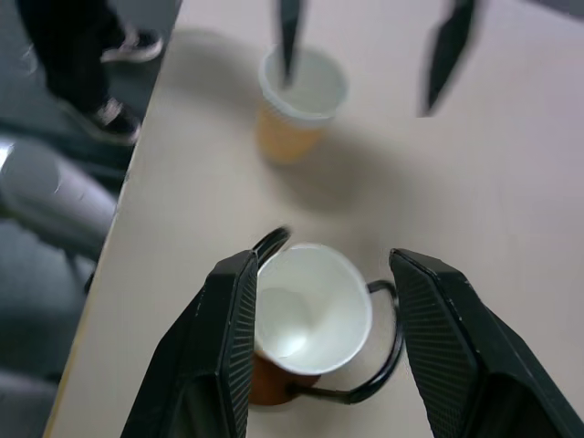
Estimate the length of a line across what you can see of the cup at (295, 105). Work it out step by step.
Actual size ≈ 6.3 cm
Edge pixels: (260, 104), (338, 108)
Size in pixels = √((338 − 260)² + (108 − 104)²) = 78 px
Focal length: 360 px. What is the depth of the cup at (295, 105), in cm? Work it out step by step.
Depth = focal length × actual size / size in pixels = 360 × 6.3 / 78 = 29.1 cm
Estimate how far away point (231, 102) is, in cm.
35.7
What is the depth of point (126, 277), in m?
0.275
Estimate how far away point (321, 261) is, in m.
0.240
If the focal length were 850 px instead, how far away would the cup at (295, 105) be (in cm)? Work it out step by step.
Depth = focal length × actual size / size in pixels = 850 × 6.3 / 78 = 68.7 cm
